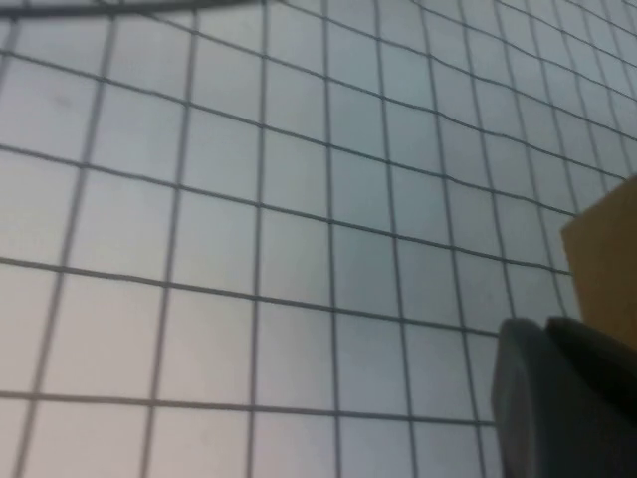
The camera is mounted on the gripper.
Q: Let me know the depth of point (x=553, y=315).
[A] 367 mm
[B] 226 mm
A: [A]
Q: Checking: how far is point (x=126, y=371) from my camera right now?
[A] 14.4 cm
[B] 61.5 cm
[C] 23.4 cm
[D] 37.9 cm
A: [C]
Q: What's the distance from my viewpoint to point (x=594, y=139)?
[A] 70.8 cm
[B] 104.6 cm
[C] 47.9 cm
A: [C]
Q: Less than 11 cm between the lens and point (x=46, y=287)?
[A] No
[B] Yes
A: [A]
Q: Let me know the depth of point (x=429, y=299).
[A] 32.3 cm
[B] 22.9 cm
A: [A]
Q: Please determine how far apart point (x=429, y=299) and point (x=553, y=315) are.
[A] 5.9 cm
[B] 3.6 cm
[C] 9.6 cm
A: [C]
